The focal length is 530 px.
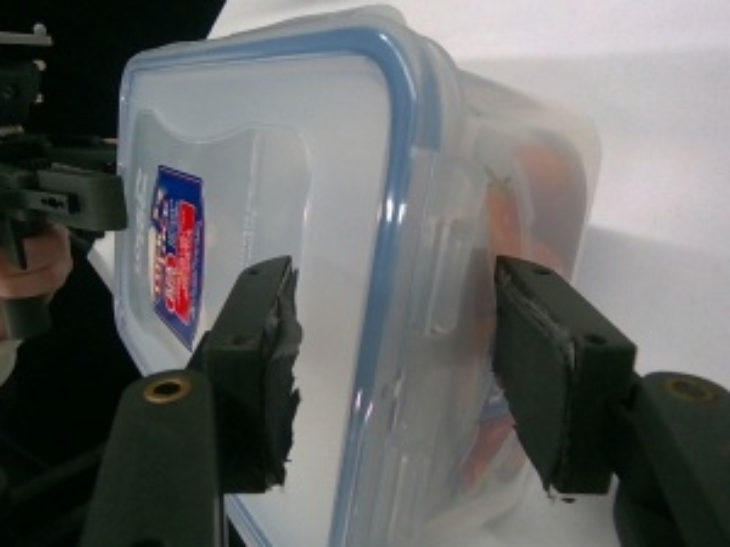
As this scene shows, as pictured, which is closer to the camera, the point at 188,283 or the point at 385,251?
the point at 385,251

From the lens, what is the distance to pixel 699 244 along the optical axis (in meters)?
0.146

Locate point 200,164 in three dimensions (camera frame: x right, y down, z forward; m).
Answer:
(-0.058, -0.039, 0.186)

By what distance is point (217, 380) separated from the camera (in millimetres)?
71

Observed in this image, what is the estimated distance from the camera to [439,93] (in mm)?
85

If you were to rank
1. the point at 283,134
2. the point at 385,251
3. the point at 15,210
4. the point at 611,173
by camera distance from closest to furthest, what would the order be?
the point at 385,251
the point at 283,134
the point at 611,173
the point at 15,210

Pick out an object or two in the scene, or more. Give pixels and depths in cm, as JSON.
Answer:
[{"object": "container", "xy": [283, 137], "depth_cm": 13.5}]

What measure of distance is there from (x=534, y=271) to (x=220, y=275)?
0.110 meters

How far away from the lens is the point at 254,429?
0.072 meters

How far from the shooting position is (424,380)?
9.4cm

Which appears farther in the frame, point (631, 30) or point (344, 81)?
point (631, 30)

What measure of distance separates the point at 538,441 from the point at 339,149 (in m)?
0.064

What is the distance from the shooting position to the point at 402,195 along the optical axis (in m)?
0.085

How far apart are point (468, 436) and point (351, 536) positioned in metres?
0.033

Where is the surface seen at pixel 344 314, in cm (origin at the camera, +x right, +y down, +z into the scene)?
(-0.4, 0.8, 10.0)

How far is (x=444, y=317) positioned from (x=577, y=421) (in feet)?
0.094

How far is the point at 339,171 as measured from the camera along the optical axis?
0.344 ft

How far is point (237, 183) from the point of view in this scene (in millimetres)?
166
